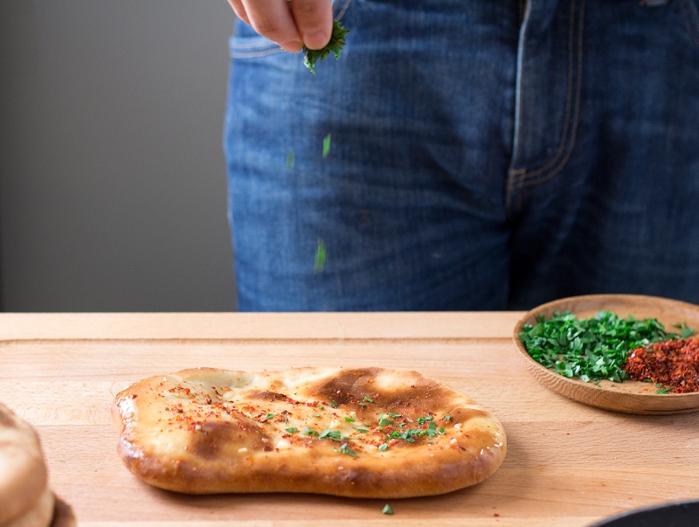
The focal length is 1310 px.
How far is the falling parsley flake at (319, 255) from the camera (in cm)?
104.7
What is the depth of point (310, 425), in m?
0.75
